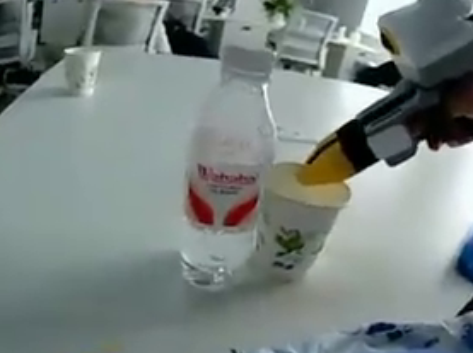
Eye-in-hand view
The span of the bottle from edge to edge is 5 cm.
Between the bottle and the paper cup at (x=297, y=214), the one that lies farther from the camera is the paper cup.
